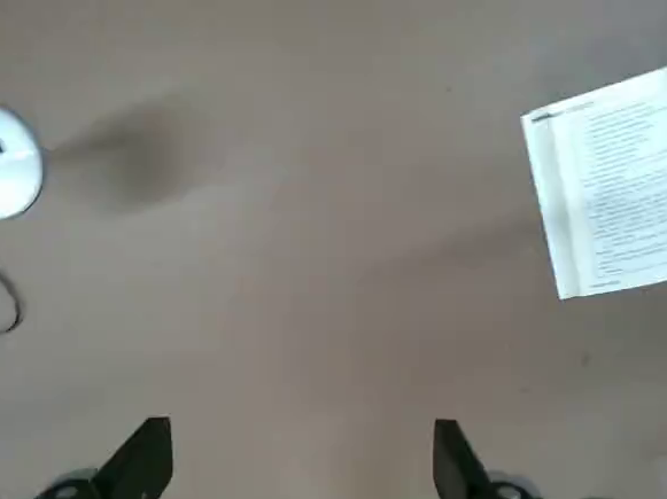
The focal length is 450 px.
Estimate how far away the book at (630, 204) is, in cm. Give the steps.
Actual span ≈ 24.2 cm
Endpoints: (607, 86), (646, 284)
Span in the image = √((646 - 607)² + (284 - 86)²) = 202 px
Distance from the camera = focal length × actual span / span in the image = 450 × 24.2 / 202 = 53.9 cm
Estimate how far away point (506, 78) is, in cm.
51.9
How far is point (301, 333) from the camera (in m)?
0.600
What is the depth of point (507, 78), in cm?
51.9
